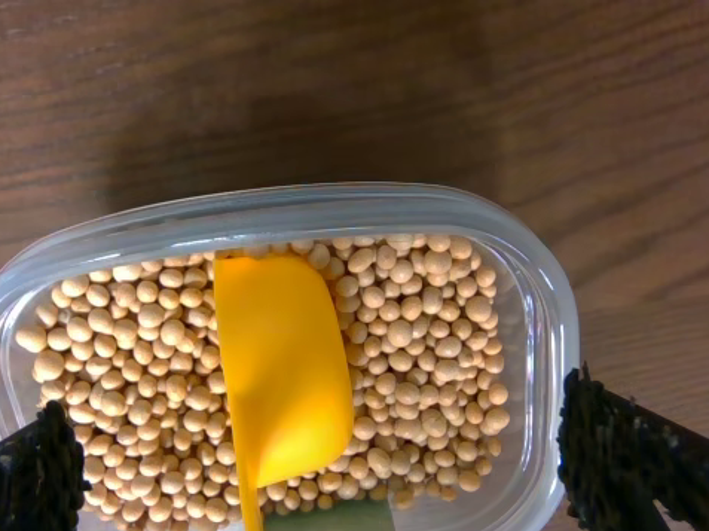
Q1. What's the offset between my fingertips and the scoop @ <280, 333>, per axis of my own frame?
A1. 0.6 cm to the left, 0.1 cm up, 3.8 cm forward

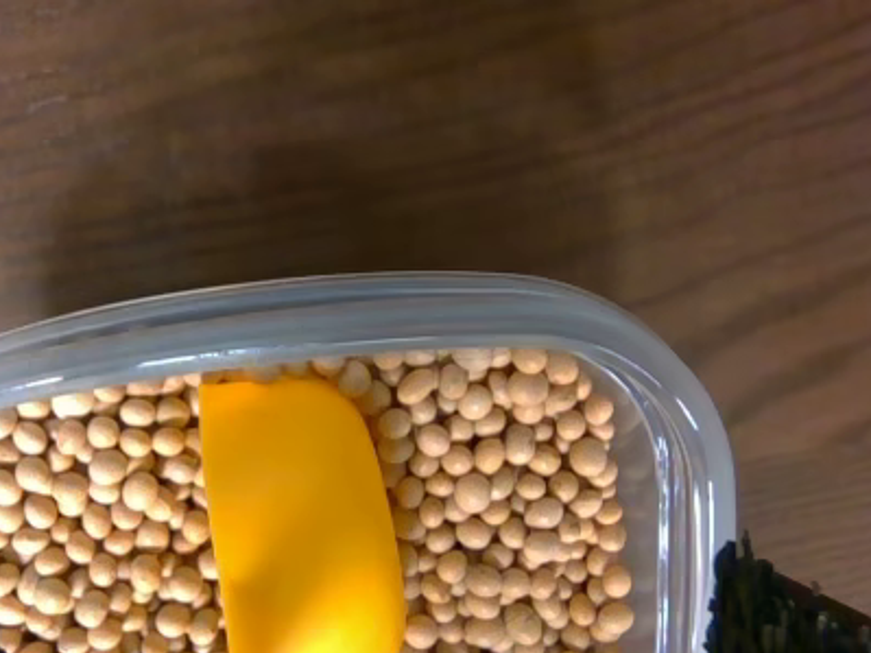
Q2. What's the offset between my fingertips and the yellow scoop @ <297, 499>, per axis of my own frame?
A2. 0.6 cm to the left, 0.1 cm up, 3.5 cm forward

